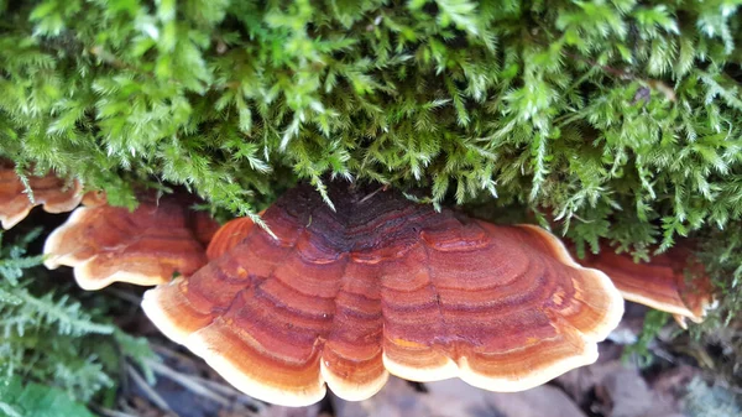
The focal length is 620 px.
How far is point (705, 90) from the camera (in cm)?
8.8
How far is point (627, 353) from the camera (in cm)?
14.1
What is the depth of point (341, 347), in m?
0.093
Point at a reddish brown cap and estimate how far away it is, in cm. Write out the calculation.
Pixel: (383, 302)
Edge pixels: (146, 298), (621, 302)
Apparent span = √((621 − 146)² + (302 − 298)²) = 475 px
Physical span ≈ 7.3 cm
Depth = focal length × physical span ÷ apparent span = 620 × 7.3 ÷ 475 = 9.5 cm
